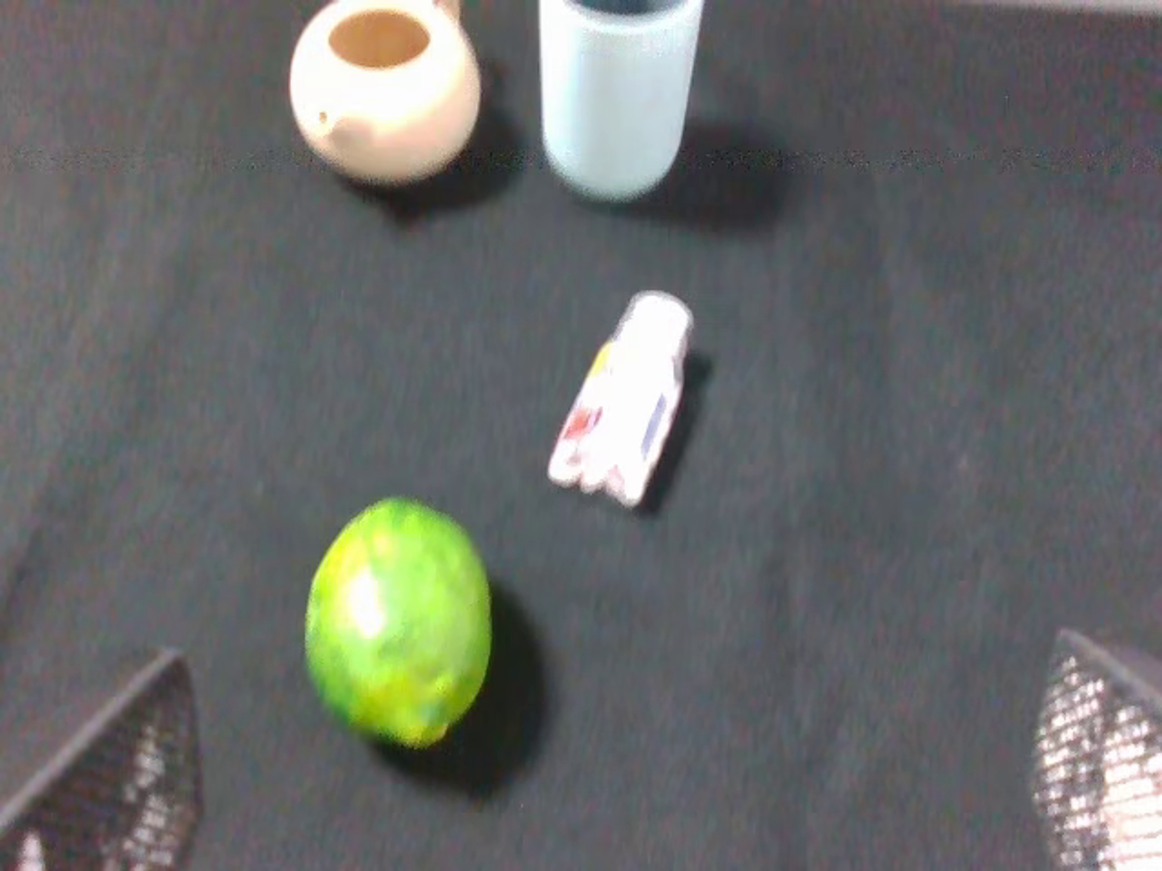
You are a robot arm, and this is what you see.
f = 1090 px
- If one person said the green fruit at (396, 606) is left of the bottle at (620, 421) and another said the bottle at (620, 421) is left of the green fruit at (396, 606), which claim would be wrong, the second claim or the first claim?
(A) the first claim (B) the second claim
- B
- To slide the green fruit at (396, 606) to the horizontal centre of the photo, which way should it move, right or left?
(A) right (B) left
- A
